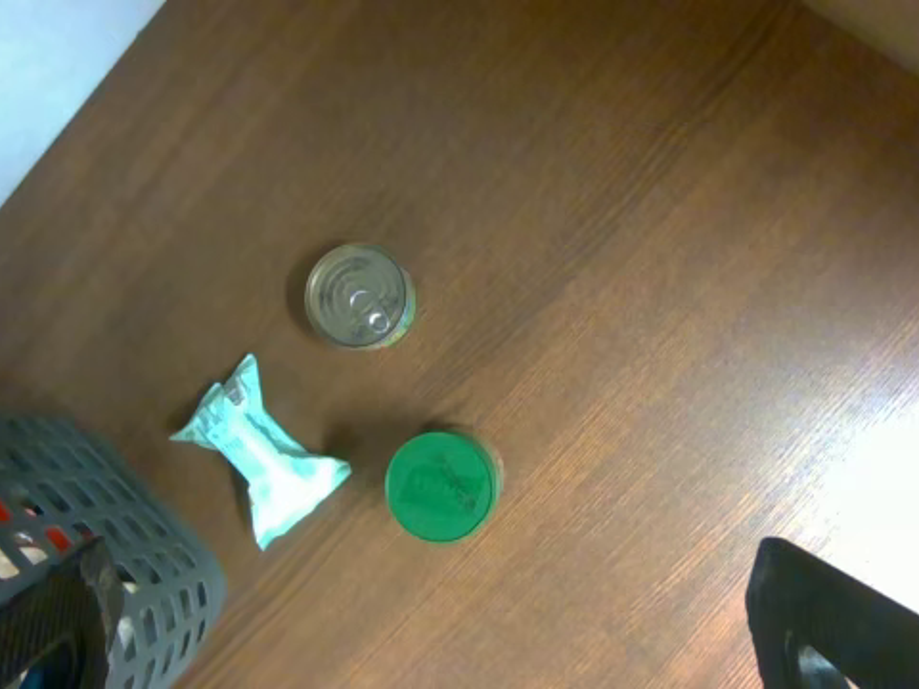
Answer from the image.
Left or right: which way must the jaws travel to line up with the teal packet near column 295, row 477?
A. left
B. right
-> A
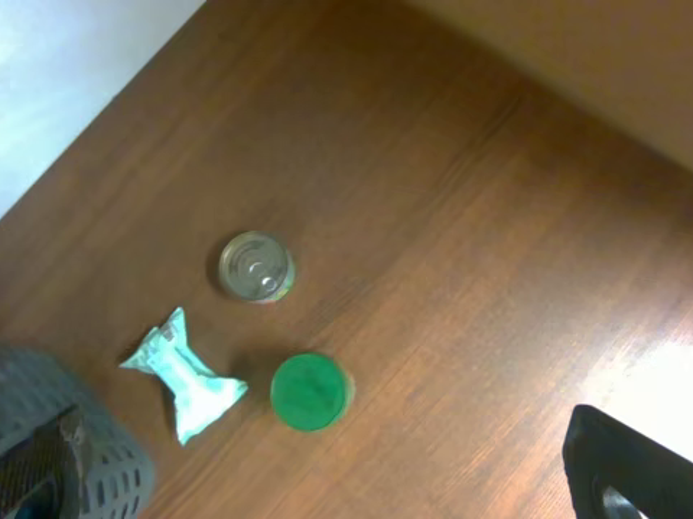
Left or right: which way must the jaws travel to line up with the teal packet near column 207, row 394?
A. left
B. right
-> A
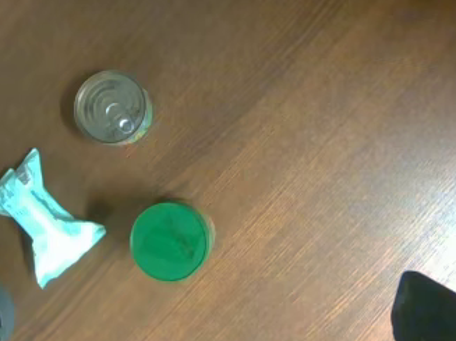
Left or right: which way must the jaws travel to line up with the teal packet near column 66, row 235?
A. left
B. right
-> A
